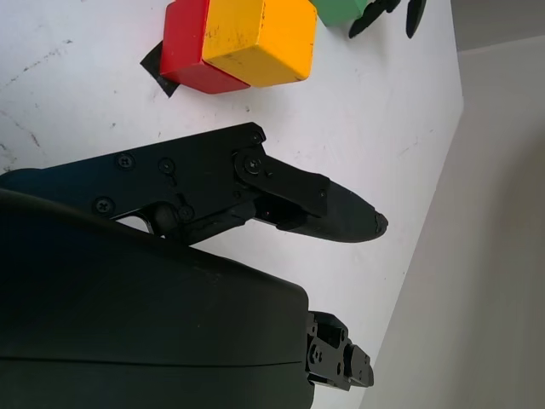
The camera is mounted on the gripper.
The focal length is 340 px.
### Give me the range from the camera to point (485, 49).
~53.6 inches

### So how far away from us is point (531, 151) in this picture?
~39.2 inches

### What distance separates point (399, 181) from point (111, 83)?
~20.2 inches

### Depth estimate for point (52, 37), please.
~7.3 inches

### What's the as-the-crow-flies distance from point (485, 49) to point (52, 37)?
~63.9 inches

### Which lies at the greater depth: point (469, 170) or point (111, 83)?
point (469, 170)

